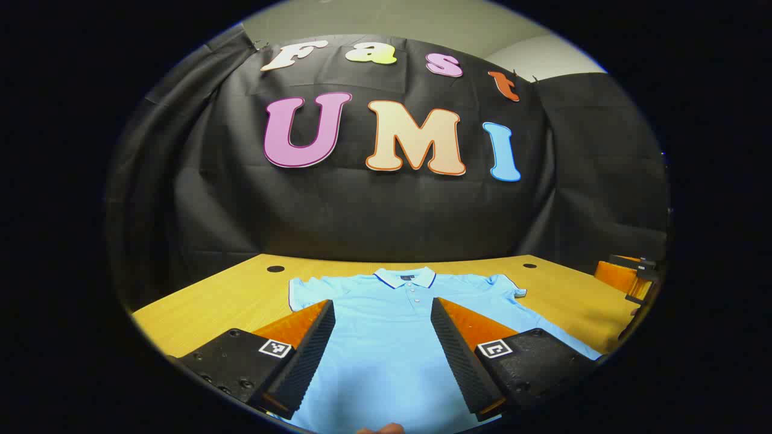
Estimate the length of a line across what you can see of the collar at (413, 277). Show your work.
Physical span ≈ 15.3 cm
Opposite edges: (377, 277), (435, 277)
Span in pixels = 435 - 377 = 58 px
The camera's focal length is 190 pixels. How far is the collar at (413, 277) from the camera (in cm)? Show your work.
Distance = focal length × physical span / span in pixels = 190 × 15.3 / 58 = 50.1 cm
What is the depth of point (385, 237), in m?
0.633
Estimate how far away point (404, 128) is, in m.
0.582
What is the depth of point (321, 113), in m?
0.533
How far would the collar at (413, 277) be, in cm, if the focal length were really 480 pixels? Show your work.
Distance = focal length × physical span / span in pixels = 480 × 15.3 / 58 = 126.6 cm
